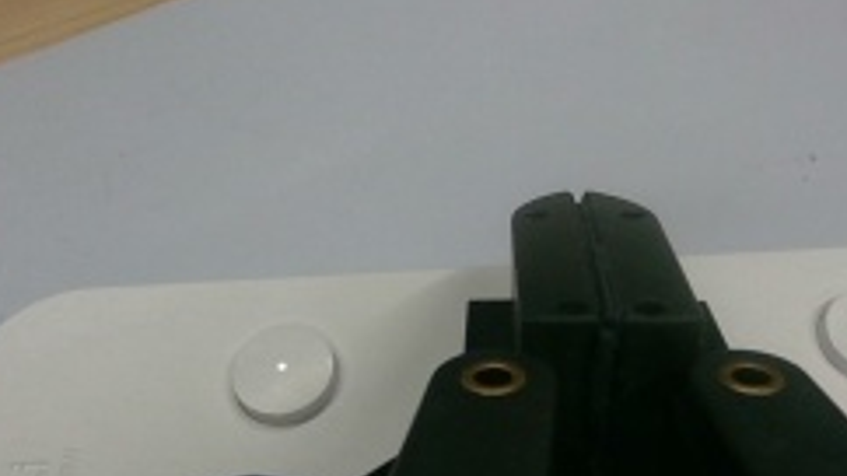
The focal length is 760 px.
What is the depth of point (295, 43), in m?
0.20
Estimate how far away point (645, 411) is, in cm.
8.2
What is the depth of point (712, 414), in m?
0.07
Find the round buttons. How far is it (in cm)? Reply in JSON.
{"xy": [281, 369], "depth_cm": 10.5}
